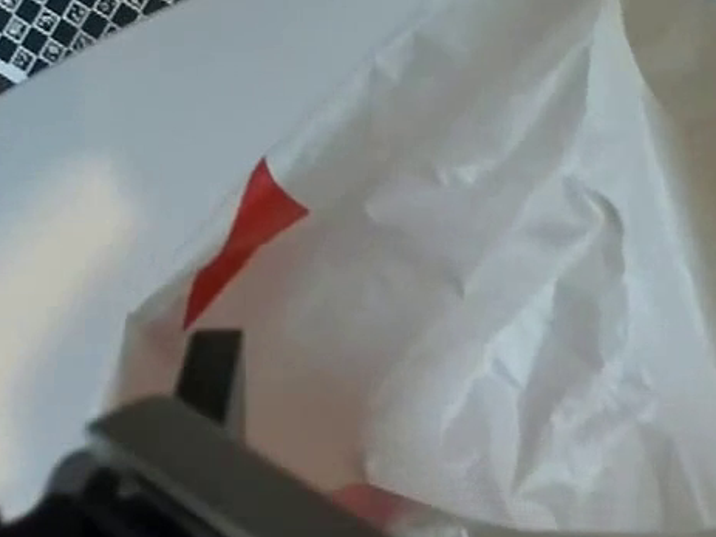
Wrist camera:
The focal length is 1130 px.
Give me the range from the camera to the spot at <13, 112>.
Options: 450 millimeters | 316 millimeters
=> 316 millimeters
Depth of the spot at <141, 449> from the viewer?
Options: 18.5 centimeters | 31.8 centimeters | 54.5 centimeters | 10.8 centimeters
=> 10.8 centimeters
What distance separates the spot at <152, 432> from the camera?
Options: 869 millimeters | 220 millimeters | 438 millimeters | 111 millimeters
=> 111 millimeters
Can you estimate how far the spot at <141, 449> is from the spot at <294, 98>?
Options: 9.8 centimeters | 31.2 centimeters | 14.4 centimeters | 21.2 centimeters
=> 21.2 centimeters
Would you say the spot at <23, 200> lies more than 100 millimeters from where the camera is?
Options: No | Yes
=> Yes
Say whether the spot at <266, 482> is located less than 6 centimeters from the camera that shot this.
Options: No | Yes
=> No
